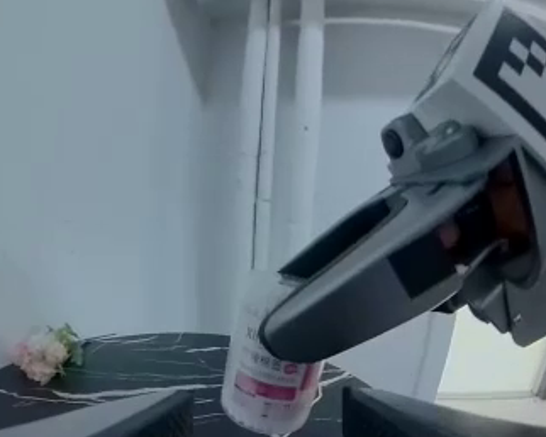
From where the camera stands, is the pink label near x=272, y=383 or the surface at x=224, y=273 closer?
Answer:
The pink label near x=272, y=383.
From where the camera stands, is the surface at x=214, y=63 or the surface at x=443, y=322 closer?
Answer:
The surface at x=443, y=322.
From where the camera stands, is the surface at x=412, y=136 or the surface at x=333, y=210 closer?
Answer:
The surface at x=412, y=136.
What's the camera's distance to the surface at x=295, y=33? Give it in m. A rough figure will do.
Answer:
About 0.94 meters.
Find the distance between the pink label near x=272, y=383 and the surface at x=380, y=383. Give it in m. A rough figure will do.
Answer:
About 1.24 meters.
